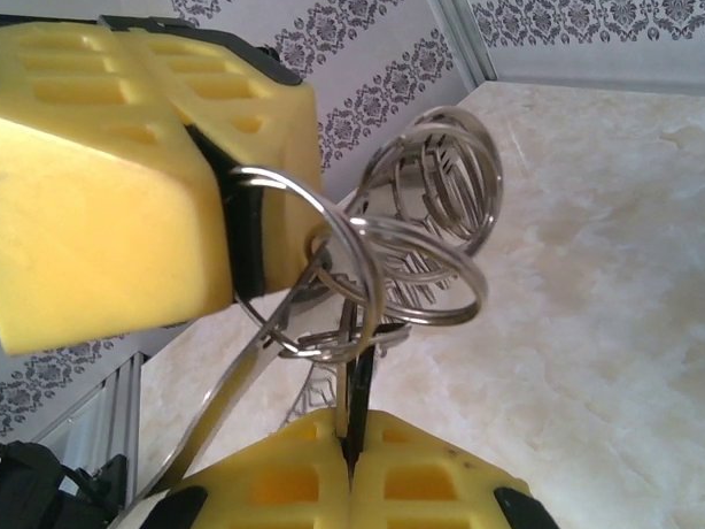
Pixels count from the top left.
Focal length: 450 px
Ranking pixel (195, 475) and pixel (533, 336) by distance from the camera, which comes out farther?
pixel (533, 336)
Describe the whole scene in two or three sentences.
Yellow gripper jaws with black parts are at the left and bottom of the view, close to a cluster of shiny metal rings and flat metal pieces. Behind them is a beige, marble-patterned surface. White panels with dark floral bands and grey metal strips are visible at the top and lower left.
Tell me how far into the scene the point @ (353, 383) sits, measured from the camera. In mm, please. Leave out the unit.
81
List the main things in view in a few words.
Yellow gripper jaws, metal rings, flat metal pieces, marbled surface, floral-patterned panels
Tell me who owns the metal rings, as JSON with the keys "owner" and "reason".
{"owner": null, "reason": "The photo does not show who owns the metal rings."}
